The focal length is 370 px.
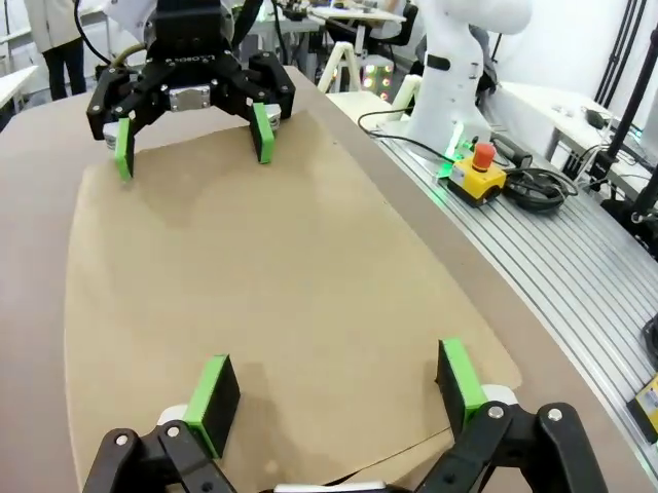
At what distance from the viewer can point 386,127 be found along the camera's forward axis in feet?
2.654

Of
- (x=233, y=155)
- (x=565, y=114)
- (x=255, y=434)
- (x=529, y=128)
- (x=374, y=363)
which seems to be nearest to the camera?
(x=255, y=434)

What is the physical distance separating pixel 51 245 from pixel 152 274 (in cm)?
21.0

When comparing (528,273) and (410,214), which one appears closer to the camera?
(410,214)

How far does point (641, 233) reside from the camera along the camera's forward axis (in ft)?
2.163

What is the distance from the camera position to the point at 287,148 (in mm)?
244

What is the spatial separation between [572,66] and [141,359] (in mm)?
2593

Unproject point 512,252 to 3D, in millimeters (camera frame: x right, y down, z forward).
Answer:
(301, 0, 562)

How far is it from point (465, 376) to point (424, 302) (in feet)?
0.171

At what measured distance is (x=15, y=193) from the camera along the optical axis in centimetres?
33.1

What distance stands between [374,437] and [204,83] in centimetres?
25.5

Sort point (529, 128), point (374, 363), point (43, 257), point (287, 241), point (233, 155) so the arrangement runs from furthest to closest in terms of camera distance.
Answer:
point (529, 128) > point (43, 257) > point (233, 155) > point (287, 241) > point (374, 363)

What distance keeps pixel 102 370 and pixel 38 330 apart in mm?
155

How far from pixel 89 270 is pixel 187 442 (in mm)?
119

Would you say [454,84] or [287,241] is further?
[454,84]

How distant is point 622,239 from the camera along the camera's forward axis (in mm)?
633

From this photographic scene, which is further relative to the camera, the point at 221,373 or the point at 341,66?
the point at 341,66

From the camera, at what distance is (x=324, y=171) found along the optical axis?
229 millimetres

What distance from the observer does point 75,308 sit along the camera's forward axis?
0.153 m

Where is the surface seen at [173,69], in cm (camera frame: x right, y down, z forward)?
(-11.3, -13.4, 23.3)

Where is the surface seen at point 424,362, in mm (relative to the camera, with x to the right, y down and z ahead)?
(39, 45, 144)

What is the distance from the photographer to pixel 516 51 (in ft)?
6.930

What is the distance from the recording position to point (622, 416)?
0.346 m
